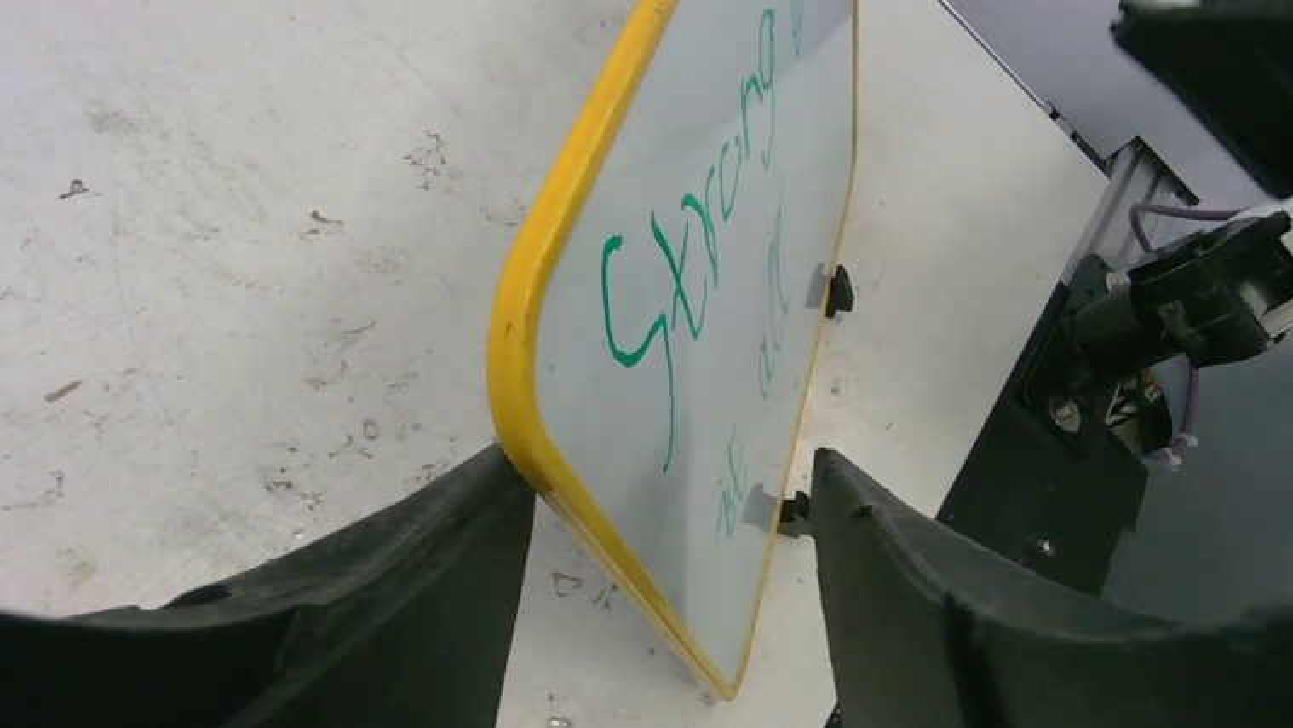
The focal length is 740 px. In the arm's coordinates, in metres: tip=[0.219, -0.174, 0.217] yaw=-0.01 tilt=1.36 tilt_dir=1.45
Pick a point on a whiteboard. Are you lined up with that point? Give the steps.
Whiteboard: pixel (656, 321)
Where the gripper would land if lowered straight down: (634, 484)
Error right in the image: about -0.001 m
Error up in the image: about 0.035 m
Image right, in the arm's axes = (cos(yaw), sin(yaw)) = (cos(-0.01), sin(-0.01)) = (1.000, -0.010)
Image up, in the arm's axes = (-sin(yaw), cos(yaw)) = (0.010, 1.000)
Move = error right * image right + error up * image up = -0.001 * (1.000, -0.010) + 0.035 * (0.010, 1.000) = (-0.001, 0.035) m
Goal = tip + move = (0.219, -0.174) + (-0.001, 0.035) = (0.218, -0.139) m
Distance to move = sqrt((-0.001)^2 + 0.035^2) = 0.035 m
Lined up (within 0.02 m)? 0.035 >= 0.02, so no
